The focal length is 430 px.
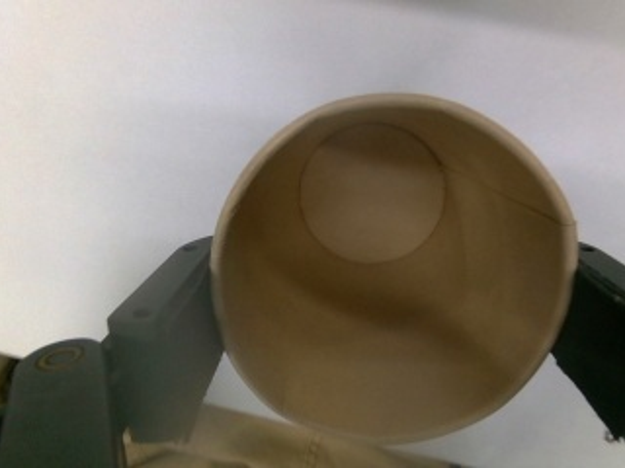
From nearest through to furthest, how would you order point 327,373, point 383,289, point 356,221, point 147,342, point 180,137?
point 147,342 < point 327,373 < point 383,289 < point 356,221 < point 180,137

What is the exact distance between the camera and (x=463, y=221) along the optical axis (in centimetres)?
12.3

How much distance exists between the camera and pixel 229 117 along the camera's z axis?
0.186 meters

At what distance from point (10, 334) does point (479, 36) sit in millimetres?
273

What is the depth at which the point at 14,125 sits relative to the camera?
0.200 meters

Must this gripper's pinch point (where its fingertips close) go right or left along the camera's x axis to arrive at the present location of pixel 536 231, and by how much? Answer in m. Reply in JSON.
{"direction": "right", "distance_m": 0.026}

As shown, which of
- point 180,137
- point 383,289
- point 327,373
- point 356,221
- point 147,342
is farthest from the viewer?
point 180,137

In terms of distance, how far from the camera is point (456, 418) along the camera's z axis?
76 millimetres

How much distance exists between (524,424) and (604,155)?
0.472ft

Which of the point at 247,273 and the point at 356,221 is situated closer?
the point at 247,273

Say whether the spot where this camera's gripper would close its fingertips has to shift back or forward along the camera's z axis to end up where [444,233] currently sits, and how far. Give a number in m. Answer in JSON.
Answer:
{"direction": "forward", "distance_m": 0.030}

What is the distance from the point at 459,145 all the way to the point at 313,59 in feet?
0.347

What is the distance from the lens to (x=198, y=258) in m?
0.083

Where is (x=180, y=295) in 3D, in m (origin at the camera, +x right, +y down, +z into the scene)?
(-0.022, 0.010, 0.072)

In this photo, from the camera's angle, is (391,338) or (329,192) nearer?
(391,338)

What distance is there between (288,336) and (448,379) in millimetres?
35

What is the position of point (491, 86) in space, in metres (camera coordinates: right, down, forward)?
(0.073, -0.060, 0.168)

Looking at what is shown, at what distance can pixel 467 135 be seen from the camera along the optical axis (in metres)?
0.074

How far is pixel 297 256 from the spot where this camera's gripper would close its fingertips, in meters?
0.030

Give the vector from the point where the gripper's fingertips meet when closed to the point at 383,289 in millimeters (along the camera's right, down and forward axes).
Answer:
(6, 12, 25)

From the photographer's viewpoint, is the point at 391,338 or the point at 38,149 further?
the point at 38,149

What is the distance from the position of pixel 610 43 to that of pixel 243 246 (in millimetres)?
167

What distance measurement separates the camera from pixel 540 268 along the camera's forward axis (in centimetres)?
7.8

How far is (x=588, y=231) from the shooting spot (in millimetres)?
181

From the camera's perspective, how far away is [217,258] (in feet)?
0.247

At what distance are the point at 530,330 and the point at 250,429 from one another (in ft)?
0.668

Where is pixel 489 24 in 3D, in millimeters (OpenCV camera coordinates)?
(70, -83, 161)
